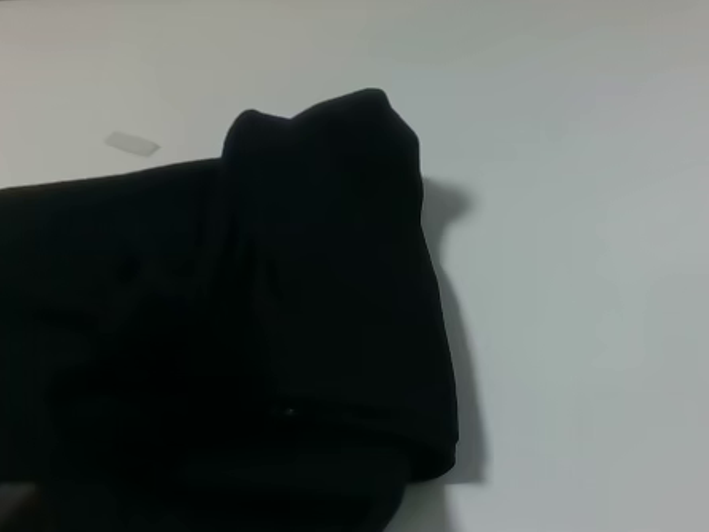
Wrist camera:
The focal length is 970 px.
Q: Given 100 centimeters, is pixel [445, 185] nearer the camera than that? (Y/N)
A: Y.
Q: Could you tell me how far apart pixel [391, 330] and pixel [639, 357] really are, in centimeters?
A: 12.0 centimeters.
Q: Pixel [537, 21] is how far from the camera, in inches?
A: 25.3 inches.
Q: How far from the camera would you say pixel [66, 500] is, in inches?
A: 15.7 inches.
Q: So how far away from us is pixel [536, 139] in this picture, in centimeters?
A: 56.3 centimeters.
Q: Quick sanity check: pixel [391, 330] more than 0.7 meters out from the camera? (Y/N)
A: N.
